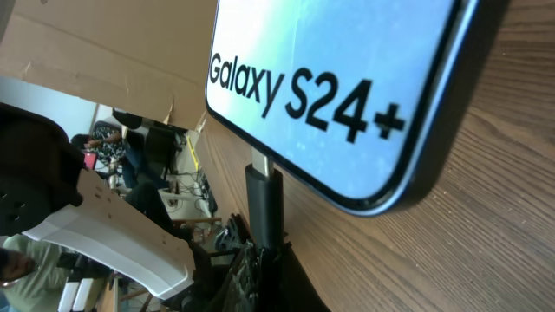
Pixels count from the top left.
Need to know the nearer one: pixel (x=150, y=60) or pixel (x=466, y=233). The closer one is pixel (x=466, y=233).
Depth estimate for pixel (x=184, y=295), please. (Unit: inches) It's about 14.3 inches away.
which is deeper pixel (x=133, y=75) or pixel (x=440, y=215) Pixel (x=133, y=75), I'd say.
How far off is pixel (x=185, y=199) from whoever took this picture, in inches? Looks like 116.3 inches.
Estimate the distance from the camera to pixel (x=294, y=224). (Unit: inches) I'd estimate 17.9 inches.
I'd like to know the distance between pixel (x=150, y=60) and pixel (x=185, y=199). (Unit: inches) Around 95.0 inches.
